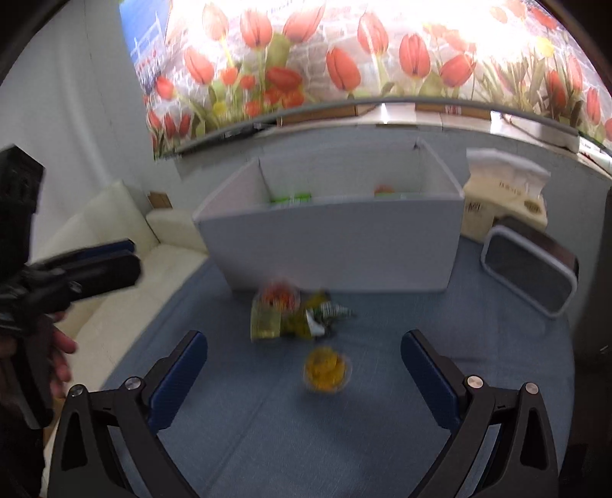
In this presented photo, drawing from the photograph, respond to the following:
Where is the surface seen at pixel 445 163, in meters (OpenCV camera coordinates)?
(0.289, -0.203, 0.379)

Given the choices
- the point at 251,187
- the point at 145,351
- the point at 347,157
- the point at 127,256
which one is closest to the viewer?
the point at 127,256

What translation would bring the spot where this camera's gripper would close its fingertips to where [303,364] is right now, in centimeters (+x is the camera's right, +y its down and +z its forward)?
(0.1, 6.3, 9.1)

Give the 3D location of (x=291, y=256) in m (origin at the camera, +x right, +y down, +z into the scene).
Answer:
(-0.011, -0.009, 0.252)

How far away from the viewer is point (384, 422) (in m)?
0.16

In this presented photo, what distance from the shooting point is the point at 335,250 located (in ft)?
0.77

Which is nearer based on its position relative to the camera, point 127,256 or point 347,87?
point 127,256

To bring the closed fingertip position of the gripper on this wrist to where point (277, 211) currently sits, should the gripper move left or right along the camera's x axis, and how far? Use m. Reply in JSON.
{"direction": "left", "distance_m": 0.024}

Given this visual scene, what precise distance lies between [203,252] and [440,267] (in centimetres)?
91.5

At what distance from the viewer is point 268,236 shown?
0.24 meters

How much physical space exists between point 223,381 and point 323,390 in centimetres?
10.7

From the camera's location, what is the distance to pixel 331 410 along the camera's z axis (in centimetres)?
17.9

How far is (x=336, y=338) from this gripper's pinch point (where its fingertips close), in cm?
11.7

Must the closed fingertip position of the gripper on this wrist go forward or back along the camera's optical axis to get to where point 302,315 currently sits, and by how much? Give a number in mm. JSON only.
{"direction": "forward", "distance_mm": 94}

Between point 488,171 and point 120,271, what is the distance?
0.38 m

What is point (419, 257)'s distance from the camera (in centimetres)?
21.3

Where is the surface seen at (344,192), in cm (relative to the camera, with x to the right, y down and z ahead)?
(7.5, -12.5, 39.5)

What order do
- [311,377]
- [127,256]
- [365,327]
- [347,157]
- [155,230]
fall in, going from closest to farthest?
1. [127,256]
2. [311,377]
3. [365,327]
4. [347,157]
5. [155,230]

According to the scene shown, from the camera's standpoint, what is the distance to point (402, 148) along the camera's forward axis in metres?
0.31

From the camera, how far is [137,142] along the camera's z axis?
83.9cm

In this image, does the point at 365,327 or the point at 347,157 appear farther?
the point at 347,157

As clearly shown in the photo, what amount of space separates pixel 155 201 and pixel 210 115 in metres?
0.85

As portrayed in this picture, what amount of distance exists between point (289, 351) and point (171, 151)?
2.467 feet

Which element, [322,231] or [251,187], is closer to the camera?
[322,231]

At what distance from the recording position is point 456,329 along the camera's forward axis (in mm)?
199

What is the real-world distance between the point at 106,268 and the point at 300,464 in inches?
7.88

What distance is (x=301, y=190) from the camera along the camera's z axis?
1.354ft
